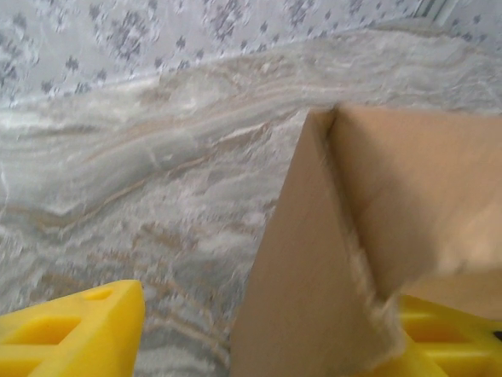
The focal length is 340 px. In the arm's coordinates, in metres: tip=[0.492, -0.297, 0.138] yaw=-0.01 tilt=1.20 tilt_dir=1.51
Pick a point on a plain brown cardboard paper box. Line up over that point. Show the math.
Plain brown cardboard paper box: at (389, 204)
Spot straight below the gripper: below the picture
Offset right in the picture ~ 0.020 m
Offset up in the picture ~ -0.003 m
Picture right, in the arm's axes = (cos(yaw), sin(yaw)) = (cos(-0.01), sin(-0.01)) = (1.000, -0.010)
Picture up, in the arm's axes = (-sin(yaw), cos(yaw)) = (0.010, 1.000)
Move = offset right * picture right + offset up * picture up = 0.020 * (1.000, -0.010) + (-0.003) * (0.010, 1.000) = (0.020, -0.003) m
Target = tip + move = (0.492, -0.297) + (0.020, -0.003) = (0.512, -0.300) m
Distance to move = sqrt(0.020**2 + (-0.003)**2) = 0.02022 m
Already lined up (within 0.02 m)? 0.02022 >= 0.02, so no
